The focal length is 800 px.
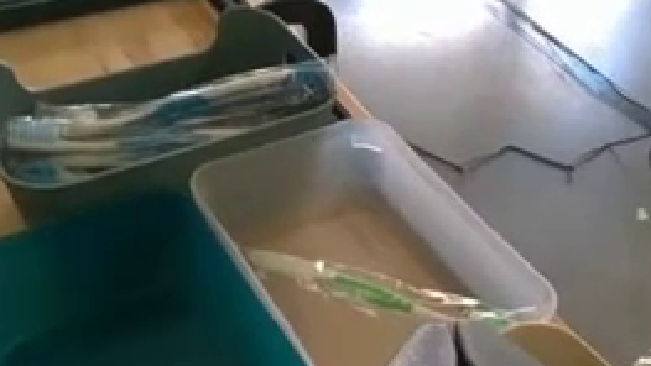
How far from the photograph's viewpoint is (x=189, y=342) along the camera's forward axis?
1.457 ft

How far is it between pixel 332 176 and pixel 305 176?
1.9 cm

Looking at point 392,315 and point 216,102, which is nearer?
point 392,315

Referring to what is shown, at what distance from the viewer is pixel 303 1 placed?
2.210ft

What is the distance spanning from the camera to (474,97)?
7.168 feet

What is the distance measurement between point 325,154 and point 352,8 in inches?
84.41

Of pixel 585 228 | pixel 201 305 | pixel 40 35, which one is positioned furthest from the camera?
pixel 585 228

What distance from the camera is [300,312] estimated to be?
456mm

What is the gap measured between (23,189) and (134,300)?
3.54 inches

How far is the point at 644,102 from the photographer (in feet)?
7.11

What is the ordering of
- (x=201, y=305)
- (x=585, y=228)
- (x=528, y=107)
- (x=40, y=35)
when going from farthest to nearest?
(x=528, y=107)
(x=585, y=228)
(x=40, y=35)
(x=201, y=305)

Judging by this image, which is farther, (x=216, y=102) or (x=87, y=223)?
(x=216, y=102)

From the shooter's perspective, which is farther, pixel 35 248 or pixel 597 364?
pixel 35 248

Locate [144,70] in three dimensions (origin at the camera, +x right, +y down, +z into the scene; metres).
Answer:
(-0.122, -0.077, 0.561)

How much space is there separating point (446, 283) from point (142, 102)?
22.7 cm

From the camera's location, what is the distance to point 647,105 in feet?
7.08

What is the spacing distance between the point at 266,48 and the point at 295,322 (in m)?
0.21

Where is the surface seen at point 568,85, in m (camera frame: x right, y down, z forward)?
(0.690, -0.276, 2.231)

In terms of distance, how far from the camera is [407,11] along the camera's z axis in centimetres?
255.9

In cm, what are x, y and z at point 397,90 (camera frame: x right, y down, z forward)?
(20.2, -25.4, 220.8)

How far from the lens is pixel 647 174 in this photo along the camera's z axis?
1.92m

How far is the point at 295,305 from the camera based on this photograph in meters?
0.46

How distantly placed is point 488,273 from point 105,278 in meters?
0.21
